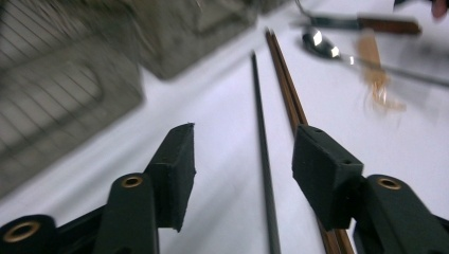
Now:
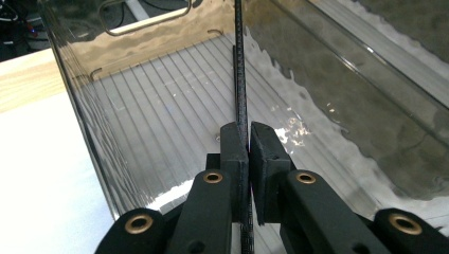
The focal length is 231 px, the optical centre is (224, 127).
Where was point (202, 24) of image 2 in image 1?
out of view
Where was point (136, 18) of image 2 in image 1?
out of view
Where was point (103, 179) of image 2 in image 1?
on the gripper
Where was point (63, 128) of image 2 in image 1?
out of view
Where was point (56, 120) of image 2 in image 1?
out of view
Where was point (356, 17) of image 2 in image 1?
out of view
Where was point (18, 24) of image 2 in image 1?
out of view
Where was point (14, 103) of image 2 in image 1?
out of view
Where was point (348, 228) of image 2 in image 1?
on the gripper
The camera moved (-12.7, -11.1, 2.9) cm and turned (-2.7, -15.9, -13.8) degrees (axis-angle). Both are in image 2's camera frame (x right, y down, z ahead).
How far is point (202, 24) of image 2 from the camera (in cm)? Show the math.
Match in image 1: out of view, so can't triangulate
Estimated depth ≈ 25.1 cm
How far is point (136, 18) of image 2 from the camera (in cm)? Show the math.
Match in image 1: out of view, so can't triangulate
Estimated depth ≈ 21.3 cm
